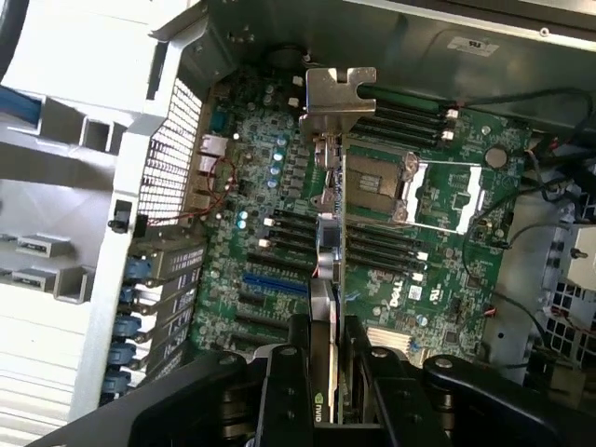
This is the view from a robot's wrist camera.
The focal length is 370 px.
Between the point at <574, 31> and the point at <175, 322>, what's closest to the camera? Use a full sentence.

Depth-wise, of the point at <574, 31> and the point at <175, 322>, the nearer is the point at <574, 31>.

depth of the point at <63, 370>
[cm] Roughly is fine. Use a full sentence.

The point at <63, 370> lies at roughly 40 cm from the camera.

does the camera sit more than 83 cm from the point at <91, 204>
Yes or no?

no

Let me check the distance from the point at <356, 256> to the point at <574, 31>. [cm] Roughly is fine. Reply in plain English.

Straight-line distance, the point at <356, 256> to the point at <574, 31>: 23 cm.

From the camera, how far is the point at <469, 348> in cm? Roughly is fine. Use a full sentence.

From the lens, the point at <469, 348> is about 36 cm away.

